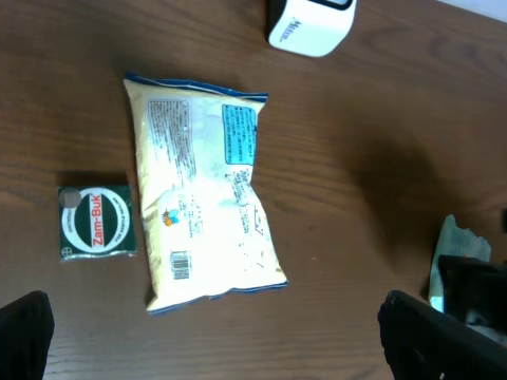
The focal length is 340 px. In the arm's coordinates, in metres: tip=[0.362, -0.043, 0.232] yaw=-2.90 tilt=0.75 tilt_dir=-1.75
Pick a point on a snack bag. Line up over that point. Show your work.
Snack bag: at (213, 259)
Spot straight below the gripper: (117, 277)
Gap right in the image: about 0.078 m
Gap up in the image: about 0.018 m
Image right, in the arm's axes = (cos(yaw), sin(yaw)) = (cos(-2.90), sin(-2.90)) = (-0.971, -0.239)
Image up, in the arm's axes = (-sin(yaw), cos(yaw)) = (0.239, -0.971)
Move = gap right * image right + gap up * image up = 0.078 * (-0.971, -0.239) + 0.018 * (0.239, -0.971) = (-0.071, -0.036) m
Target = tip + move = (0.362, -0.043) + (-0.071, -0.036) = (0.291, -0.079) m
Distance to move = sqrt((-0.071)^2 + (-0.036)^2) = 0.080 m
Already lined up (within 0.02 m)? 0.080 >= 0.02, so no
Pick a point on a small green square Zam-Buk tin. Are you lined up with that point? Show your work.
Small green square Zam-Buk tin: at (96, 207)
Spot straight below the gripper: (117, 277)
Gap right in the image: about -0.024 m
Gap up in the image: about 0.060 m
Image right, in the arm's axes = (cos(yaw), sin(yaw)) = (cos(-2.90), sin(-2.90)) = (-0.971, -0.239)
Image up, in the arm's axes = (-sin(yaw), cos(yaw)) = (0.239, -0.971)
Move = gap right * image right + gap up * image up = -0.024 * (-0.971, -0.239) + 0.060 * (0.239, -0.971) = (0.038, -0.053) m
Target = tip + move = (0.362, -0.043) + (0.038, -0.053) = (0.400, -0.096) m
Distance to move = sqrt(0.038^2 + (-0.053)^2) = 0.065 m
Lined up (within 0.02 m)? 0.065 >= 0.02, so no
